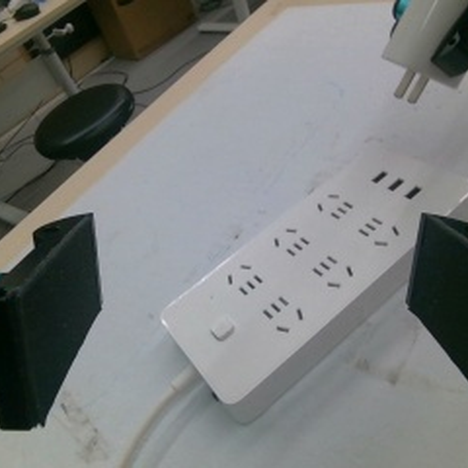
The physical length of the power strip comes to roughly 21 cm.
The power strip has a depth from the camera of 26 cm.
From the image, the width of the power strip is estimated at 9 cm.
